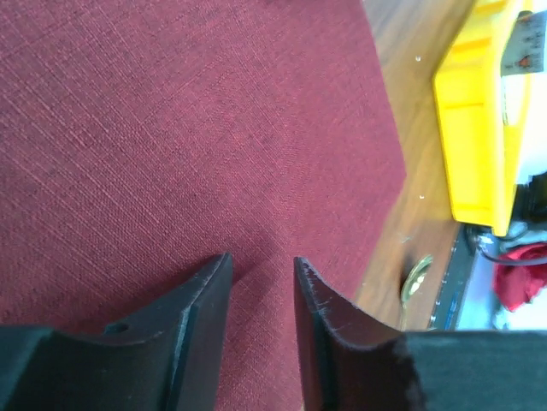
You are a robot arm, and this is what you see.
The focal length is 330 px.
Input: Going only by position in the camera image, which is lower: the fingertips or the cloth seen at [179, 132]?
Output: the fingertips
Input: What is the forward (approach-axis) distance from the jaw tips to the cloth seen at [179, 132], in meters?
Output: ~0.027m
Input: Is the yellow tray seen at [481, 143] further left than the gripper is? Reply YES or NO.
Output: NO
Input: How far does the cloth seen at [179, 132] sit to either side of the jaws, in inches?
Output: left by 1.2in
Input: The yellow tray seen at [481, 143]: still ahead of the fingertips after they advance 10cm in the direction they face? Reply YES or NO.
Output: YES
